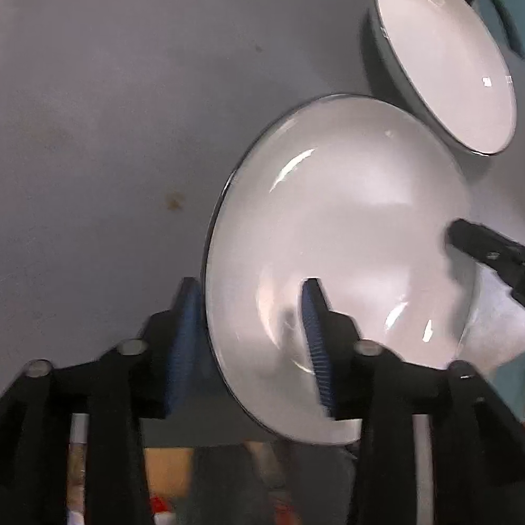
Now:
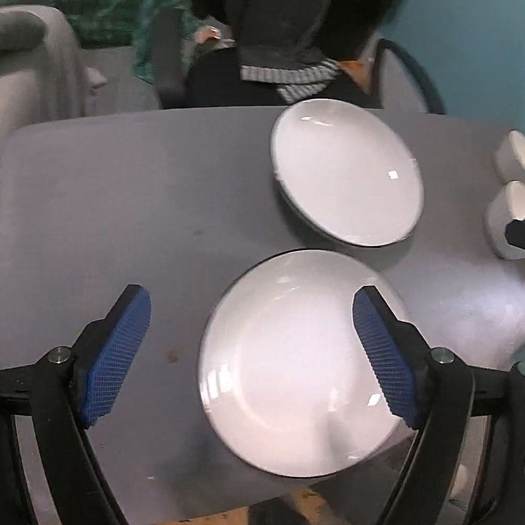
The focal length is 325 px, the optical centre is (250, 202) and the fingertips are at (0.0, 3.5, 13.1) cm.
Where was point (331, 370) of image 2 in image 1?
[371, 270]
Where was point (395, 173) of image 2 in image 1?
[490, 81]
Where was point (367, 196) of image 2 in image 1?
[459, 87]
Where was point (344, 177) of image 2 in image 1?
[439, 58]
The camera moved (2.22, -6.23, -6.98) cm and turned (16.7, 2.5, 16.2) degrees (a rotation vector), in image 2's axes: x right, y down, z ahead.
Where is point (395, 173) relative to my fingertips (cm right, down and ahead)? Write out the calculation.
Same point in image 1: (490, 81)
Lens distortion: too large to triangulate
Depth by eye ≈ 33.5 cm
Right of the camera ≈ 16.2 cm
Down from the camera ≈ -3.3 cm
Offset = (right, down, depth) - fingertips = (16.2, -3.3, 33.5) - (0.0, 3.5, 13.1) = (16.2, -6.8, 20.4) cm
Between the fingers? no
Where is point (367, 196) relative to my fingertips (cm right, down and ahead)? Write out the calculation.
Same point in image 1: (459, 87)
Lens distortion: too large to triangulate
Depth by eye ≈ 32.6 cm
Right of the camera ≈ 12.3 cm
Down from the camera ≈ -0.7 cm
Offset = (right, down, depth) - fingertips = (12.3, -0.7, 32.6) - (0.0, 3.5, 13.1) = (12.3, -4.2, 19.5) cm
Between the fingers? no
